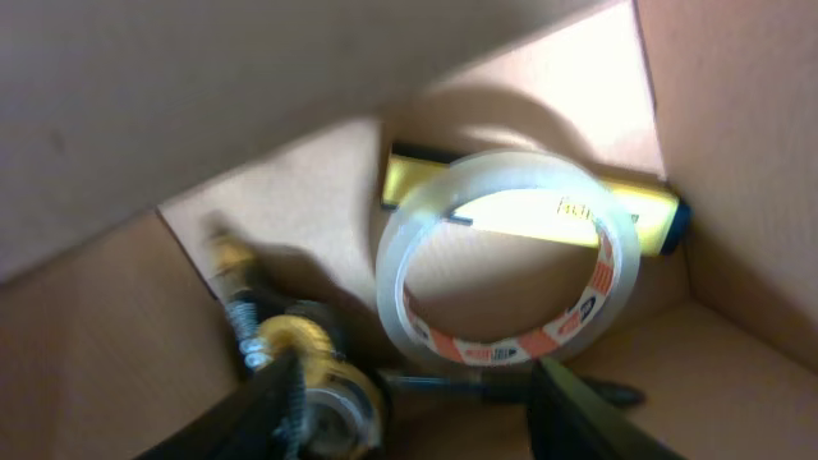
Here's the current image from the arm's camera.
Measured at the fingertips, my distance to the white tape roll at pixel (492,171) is 6.4 centimeters.
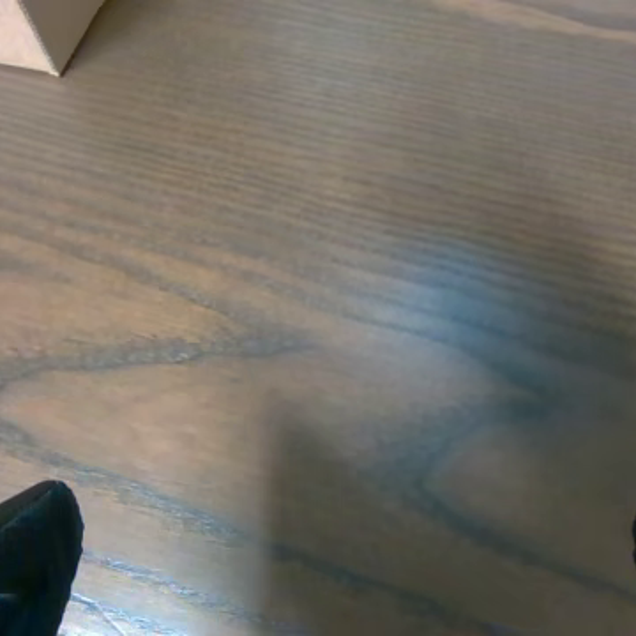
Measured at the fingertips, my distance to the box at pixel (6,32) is 23.4 centimeters.
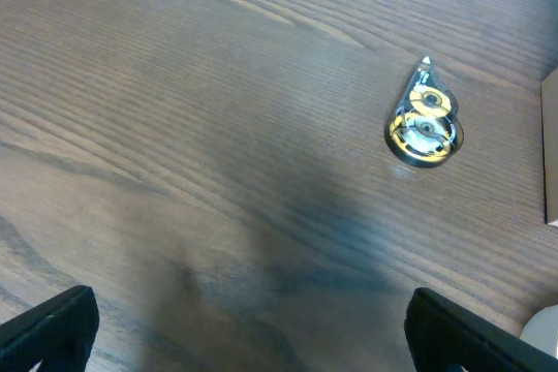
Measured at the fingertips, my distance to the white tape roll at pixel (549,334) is 15.6 centimeters.
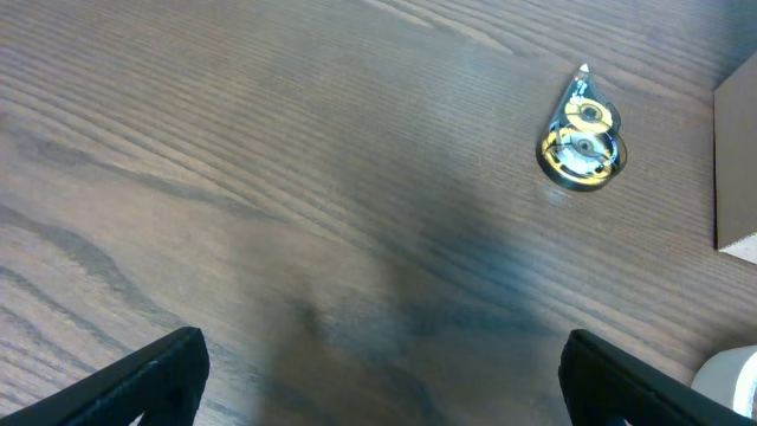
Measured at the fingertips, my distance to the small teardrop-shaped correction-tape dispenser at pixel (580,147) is 18.3 centimeters.
